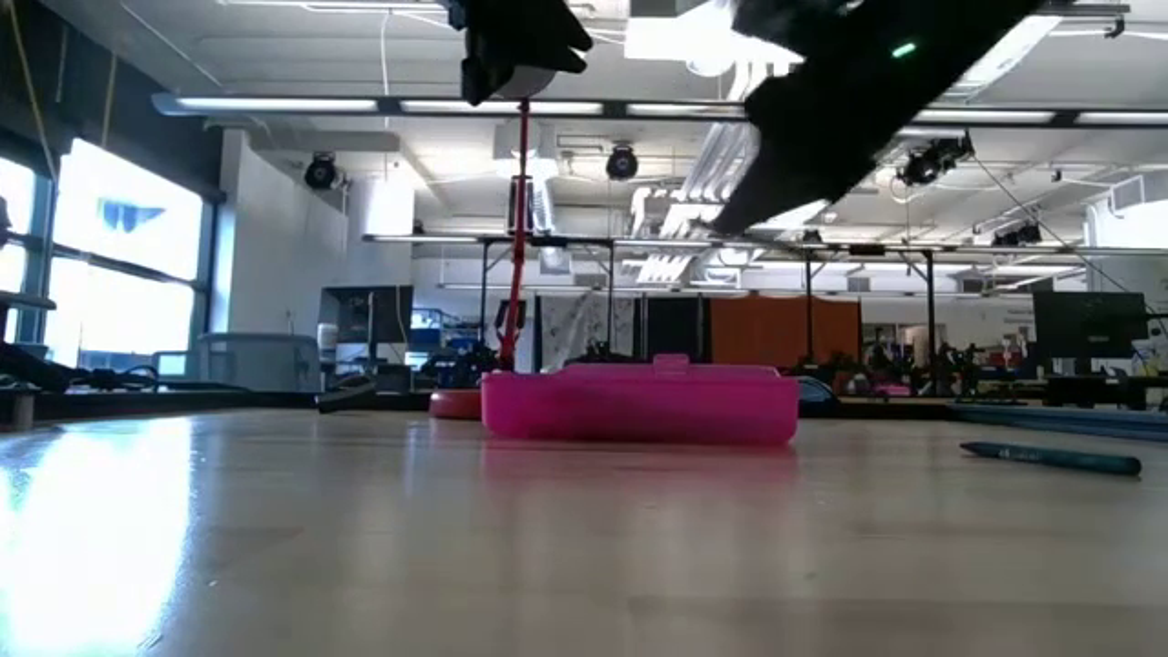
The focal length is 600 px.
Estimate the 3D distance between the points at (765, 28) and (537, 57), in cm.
19.1
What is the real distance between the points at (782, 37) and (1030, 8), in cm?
10.6
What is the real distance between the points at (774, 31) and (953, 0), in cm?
7.9
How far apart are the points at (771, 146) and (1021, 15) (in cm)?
11.9
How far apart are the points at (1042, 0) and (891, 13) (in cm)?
6.2
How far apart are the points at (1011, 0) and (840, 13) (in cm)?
7.0
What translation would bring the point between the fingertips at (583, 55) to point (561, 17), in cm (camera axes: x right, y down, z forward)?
-1.5, -1.8, -2.0
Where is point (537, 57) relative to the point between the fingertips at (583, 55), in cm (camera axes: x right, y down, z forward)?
-3.4, -0.2, 0.8
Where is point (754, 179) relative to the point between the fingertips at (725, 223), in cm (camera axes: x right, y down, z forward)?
0.9, -2.0, -3.2
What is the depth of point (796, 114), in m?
0.254
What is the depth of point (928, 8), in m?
0.273
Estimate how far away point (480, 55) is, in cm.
46.7
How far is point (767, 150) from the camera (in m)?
0.332
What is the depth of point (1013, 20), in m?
0.270
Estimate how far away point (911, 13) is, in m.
0.277
